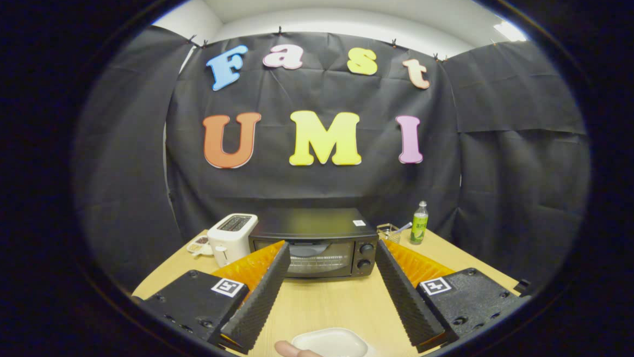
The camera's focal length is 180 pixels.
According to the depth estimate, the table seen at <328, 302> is 34.5 cm from the camera.
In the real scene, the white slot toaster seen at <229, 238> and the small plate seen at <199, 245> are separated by 28.7 cm, point to point.
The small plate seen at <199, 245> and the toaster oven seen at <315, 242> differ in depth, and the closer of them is the toaster oven.
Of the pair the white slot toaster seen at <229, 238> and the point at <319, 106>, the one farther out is the point at <319, 106>.
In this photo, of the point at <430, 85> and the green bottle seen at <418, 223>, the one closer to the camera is the green bottle seen at <418, 223>.
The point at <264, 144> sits 80.6 cm from the camera.
